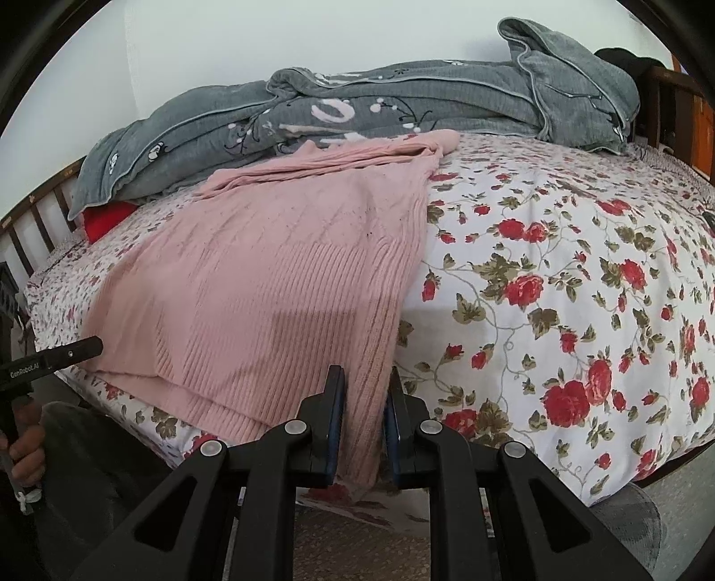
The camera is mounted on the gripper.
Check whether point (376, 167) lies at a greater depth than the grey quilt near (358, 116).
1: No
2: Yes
1

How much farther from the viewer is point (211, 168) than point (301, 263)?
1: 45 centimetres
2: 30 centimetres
1

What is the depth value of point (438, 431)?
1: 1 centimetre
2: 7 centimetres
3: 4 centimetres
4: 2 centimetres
2

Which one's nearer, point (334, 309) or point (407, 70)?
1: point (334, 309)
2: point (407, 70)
1

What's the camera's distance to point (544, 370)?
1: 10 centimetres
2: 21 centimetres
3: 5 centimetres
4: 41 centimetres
1

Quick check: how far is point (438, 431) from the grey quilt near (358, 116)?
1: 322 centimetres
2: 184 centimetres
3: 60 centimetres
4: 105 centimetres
3

